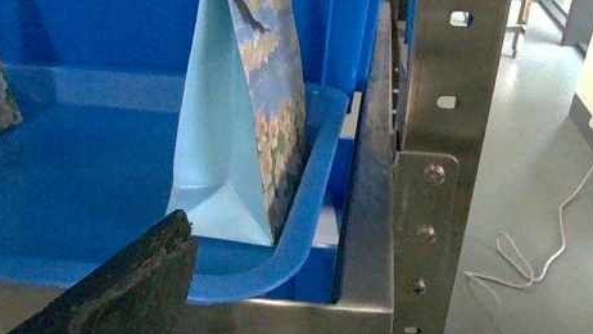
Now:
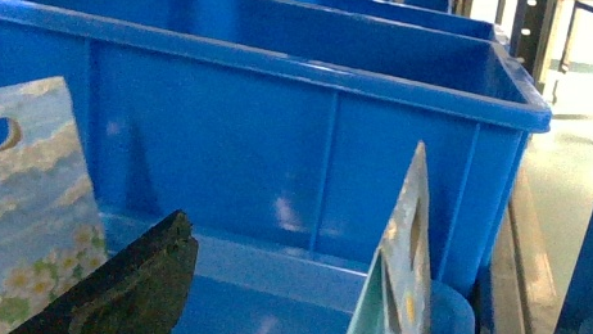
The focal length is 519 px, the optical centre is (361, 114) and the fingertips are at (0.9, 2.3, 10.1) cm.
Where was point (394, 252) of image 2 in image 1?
out of view
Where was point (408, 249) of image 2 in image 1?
out of view
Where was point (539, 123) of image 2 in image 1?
out of view
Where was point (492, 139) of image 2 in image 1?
out of view
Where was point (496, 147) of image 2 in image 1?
out of view
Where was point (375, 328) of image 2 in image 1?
[223, 7]
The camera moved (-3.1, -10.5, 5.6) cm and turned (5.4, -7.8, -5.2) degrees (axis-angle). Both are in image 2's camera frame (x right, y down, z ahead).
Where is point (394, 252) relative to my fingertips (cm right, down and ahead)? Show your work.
Match in image 1: out of view, so can't triangulate
Estimated depth ≈ 17.9 cm
Right of the camera = (x - centre x) · depth / focal length = (394 - 361) · 17.9 / 519 = 1.1 cm
Down from the camera = (y - centre y) · depth / focal length = (252 - 114) · 17.9 / 519 = 4.8 cm
Offset = (right, down, depth) - fingertips = (1.1, 4.8, 17.9) - (0.9, 2.3, 10.1) = (0.2, 2.5, 7.8) cm
Is that point where the fingertips would close? no
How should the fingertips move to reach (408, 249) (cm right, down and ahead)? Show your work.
Match in image 1: out of view, so can't triangulate
Estimated depth ≈ 20.9 cm
Right of the camera = (x - centre x) · depth / focal length = (408 - 361) · 20.9 / 519 = 1.9 cm
Down from the camera = (y - centre y) · depth / focal length = (249 - 114) · 20.9 / 519 = 5.4 cm
Offset = (right, down, depth) - fingertips = (1.9, 5.4, 20.9) - (0.9, 2.3, 10.1) = (1.0, 3.1, 10.8) cm
Is that point where the fingertips would close? no
